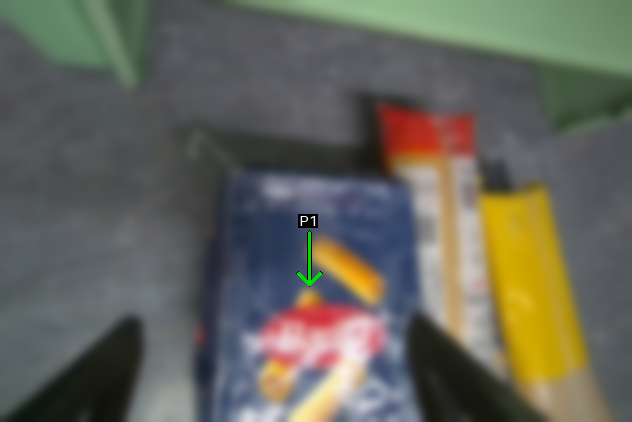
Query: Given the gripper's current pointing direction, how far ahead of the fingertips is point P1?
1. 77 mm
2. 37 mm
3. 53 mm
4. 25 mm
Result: 1. 77 mm
